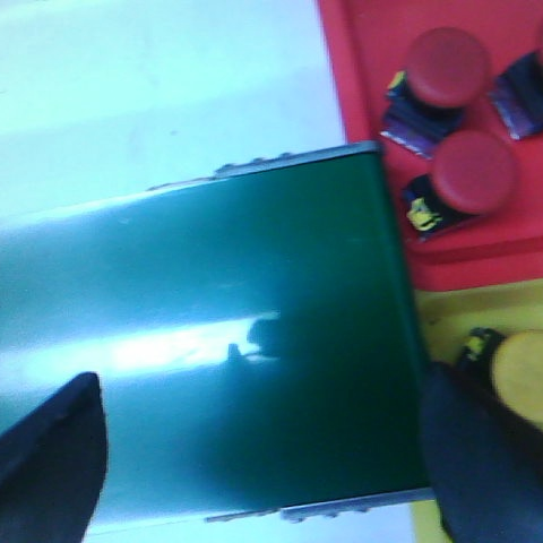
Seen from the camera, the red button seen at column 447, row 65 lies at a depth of 252 millimetres.
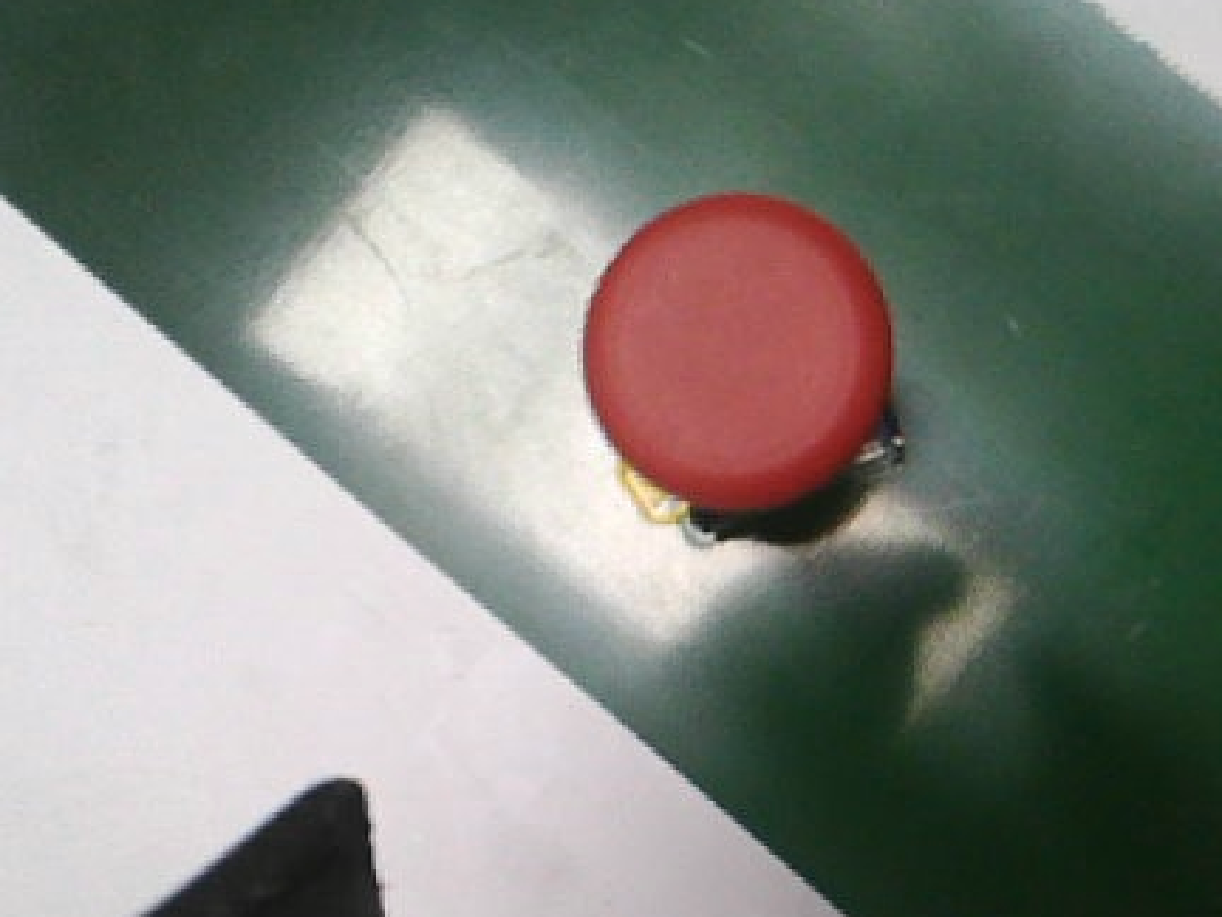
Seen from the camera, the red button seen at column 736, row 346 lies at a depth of 150 millimetres.
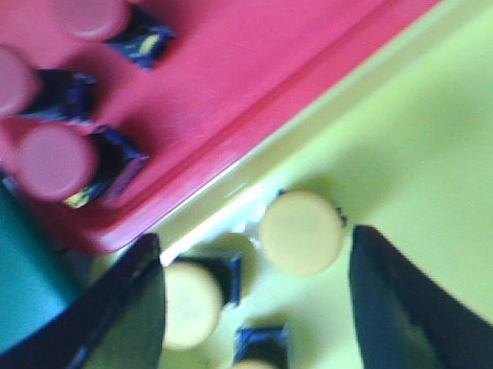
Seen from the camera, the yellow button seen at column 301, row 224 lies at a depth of 229 millimetres.
